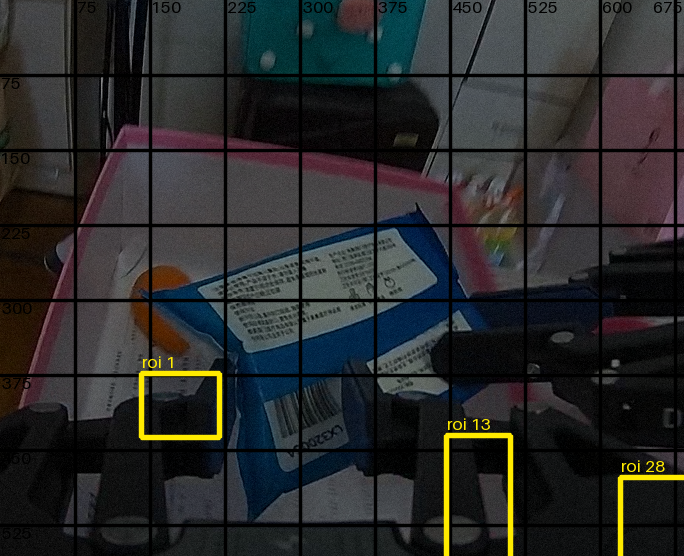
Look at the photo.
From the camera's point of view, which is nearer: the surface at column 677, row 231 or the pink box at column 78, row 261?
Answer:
pink box at column 78, row 261
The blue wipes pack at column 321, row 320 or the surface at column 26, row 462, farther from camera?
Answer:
blue wipes pack at column 321, row 320
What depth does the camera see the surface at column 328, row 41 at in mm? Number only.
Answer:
842
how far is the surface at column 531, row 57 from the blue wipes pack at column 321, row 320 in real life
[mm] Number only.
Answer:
1175
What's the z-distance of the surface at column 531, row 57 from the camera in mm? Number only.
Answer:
1134
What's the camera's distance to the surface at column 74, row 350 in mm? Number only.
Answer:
232
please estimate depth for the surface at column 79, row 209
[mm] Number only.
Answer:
1259
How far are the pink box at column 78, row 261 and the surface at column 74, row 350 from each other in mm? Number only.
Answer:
43
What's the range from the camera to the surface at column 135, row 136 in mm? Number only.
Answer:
284
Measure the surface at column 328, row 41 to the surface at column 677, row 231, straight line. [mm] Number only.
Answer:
738
